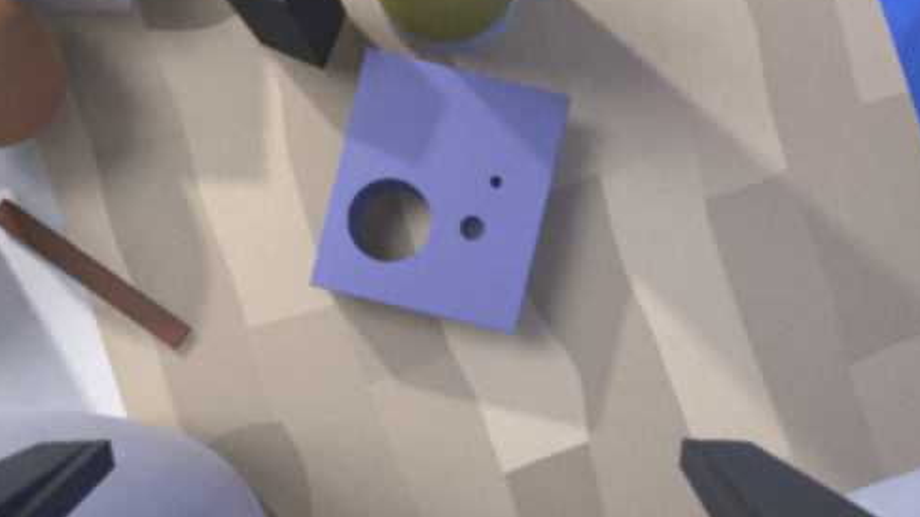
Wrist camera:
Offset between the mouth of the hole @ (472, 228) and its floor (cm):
0.8
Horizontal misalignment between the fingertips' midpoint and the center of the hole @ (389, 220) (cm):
6.1
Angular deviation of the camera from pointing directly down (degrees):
5
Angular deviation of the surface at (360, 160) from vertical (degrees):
90
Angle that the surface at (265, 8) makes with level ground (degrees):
90
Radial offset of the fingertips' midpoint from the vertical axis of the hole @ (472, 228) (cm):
5.5
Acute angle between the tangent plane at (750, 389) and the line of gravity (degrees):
90
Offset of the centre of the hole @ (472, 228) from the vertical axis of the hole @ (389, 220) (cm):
3.4
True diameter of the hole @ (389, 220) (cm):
3.5
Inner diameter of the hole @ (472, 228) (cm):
1.0
